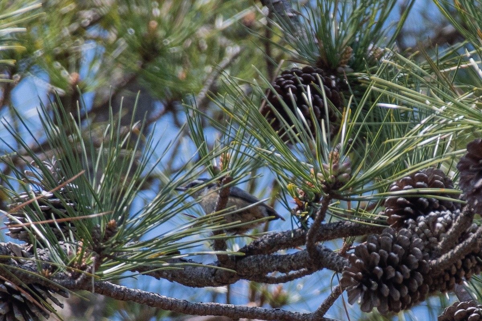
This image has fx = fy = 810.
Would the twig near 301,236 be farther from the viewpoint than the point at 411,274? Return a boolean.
true
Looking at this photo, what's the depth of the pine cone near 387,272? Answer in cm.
66.7
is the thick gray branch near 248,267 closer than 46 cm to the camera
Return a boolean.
false
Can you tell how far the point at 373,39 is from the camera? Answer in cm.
86.0
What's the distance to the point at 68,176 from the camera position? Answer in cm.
70.6
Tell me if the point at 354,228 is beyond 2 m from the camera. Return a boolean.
false
